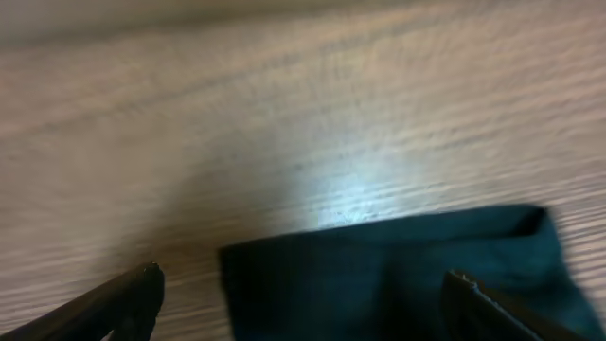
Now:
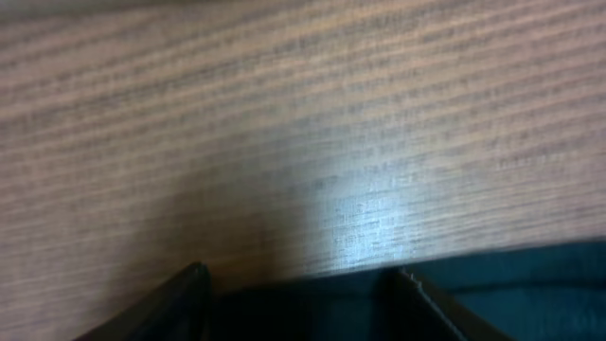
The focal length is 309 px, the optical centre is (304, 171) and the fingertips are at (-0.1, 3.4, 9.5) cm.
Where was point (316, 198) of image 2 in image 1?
[297, 178]
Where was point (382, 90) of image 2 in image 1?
[346, 96]
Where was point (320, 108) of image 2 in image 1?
[299, 110]
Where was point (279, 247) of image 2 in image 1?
[267, 215]
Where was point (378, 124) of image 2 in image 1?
[342, 123]
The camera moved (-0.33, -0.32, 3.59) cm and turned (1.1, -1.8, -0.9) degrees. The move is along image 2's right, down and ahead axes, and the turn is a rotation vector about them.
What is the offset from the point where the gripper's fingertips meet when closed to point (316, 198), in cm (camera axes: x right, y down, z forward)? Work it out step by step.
Match in image 1: (297, 178)
Lens distortion: small
Without the rotation = (297, 178) rotated by (-1.1, 1.8, 0.9) degrees = (307, 184)
Disparity in y = 184 - 198 = -14 px
Pixels from centre = 184 - 171 = 13 px
Depth = (focal length * move down - pixels from centre * move ahead) / disparity = (309 * (-0.32) - 13 * 3.59) / (-14) = (-98.88 - 46.67) / (-14) = -145.55 / (-14) = 10.4 cm
Right of the camera = (x - centre x) * depth / focal length = (316 - 304) * 10.4 / 309 = 0.4 cm
Down from the camera = (y - centre y) * depth / focal length = (198 - 171) * 10.4 / 309 = 0.9 cm
From the fingertips = (right, down, depth) - fingertips = (0.4, 0.9, 10.4) - (-0.1, 3.4, 9.5) = (0.5, -2.5, 0.9) cm
Would the fingertips close on that exact spot? no
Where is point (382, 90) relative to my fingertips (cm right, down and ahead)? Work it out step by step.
Match in image 1: (346, 96)
Lens distortion: small
Without the rotation = (346, 96) rotated by (-1.1, 1.8, 0.9) degrees = (357, 103)
Disparity in x = 357 - 382 = -25 px
Pixels from centre = 357 - 304 = 53 px
Depth = (focal length * move right - pixels from centre * move ahead) / disparity = (309 * (-0.33) - 53 * 3.59) / (-25) = (-101.97 - 190.27) / (-25) = -292.24 / (-25) = 11.7 cm
Right of the camera = (x - centre x) * depth / focal length = (382 - 304) * 11.7 / 309 = 3.0 cm
Down from the camera = (y - centre y) * depth / focal length = (90 - 171) * 11.7 / 309 = -3.1 cm
From the fingertips = (right, down, depth) - fingertips = (3.0, -3.1, 11.7) - (-0.1, 3.4, 9.5) = (3.1, -6.5, 2.2) cm
Would the fingertips close on that exact spot? no
